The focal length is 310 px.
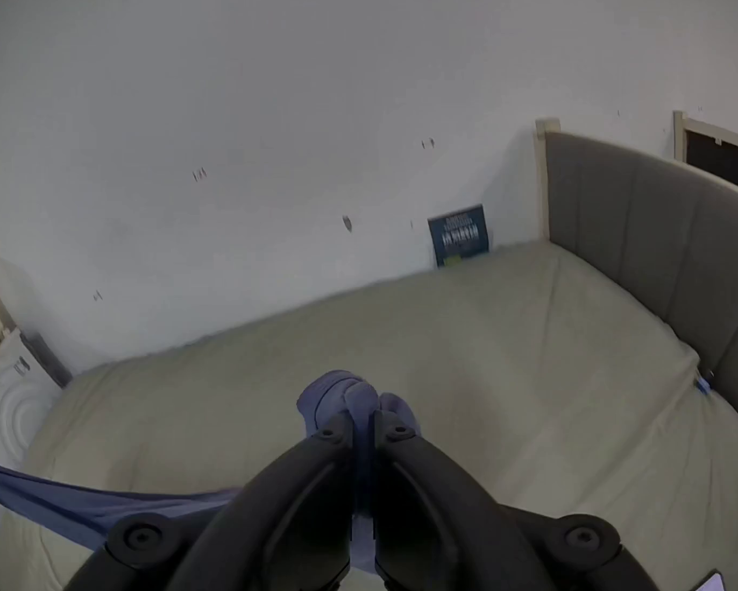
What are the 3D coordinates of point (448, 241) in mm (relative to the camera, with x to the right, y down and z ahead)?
(238, -159, 886)

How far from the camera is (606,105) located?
2.218 ft

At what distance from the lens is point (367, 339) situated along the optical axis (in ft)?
2.226

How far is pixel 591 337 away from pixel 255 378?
71.5 cm

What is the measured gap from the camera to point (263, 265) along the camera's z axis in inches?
34.17

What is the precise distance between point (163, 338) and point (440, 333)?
0.980 meters

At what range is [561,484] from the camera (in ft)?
0.997

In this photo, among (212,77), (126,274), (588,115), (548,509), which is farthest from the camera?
(126,274)

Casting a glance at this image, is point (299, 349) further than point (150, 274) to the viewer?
No

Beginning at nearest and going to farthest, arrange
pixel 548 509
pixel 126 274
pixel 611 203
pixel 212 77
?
pixel 548 509 < pixel 611 203 < pixel 212 77 < pixel 126 274

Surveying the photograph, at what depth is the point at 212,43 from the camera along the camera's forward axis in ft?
1.714

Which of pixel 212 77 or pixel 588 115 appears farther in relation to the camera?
pixel 588 115

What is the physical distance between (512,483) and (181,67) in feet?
3.602

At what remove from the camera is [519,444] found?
37.7 centimetres

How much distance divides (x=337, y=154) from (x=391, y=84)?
0.230 metres

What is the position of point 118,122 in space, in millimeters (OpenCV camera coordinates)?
(-708, -482, 572)

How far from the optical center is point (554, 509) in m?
0.282

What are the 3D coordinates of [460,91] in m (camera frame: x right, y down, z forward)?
(0.243, -0.534, 0.664)

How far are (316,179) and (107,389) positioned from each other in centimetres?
101.5

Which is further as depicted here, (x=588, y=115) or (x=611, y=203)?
(x=588, y=115)

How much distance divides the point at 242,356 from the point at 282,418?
274mm

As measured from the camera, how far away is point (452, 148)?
0.748m

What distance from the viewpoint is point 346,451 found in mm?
85
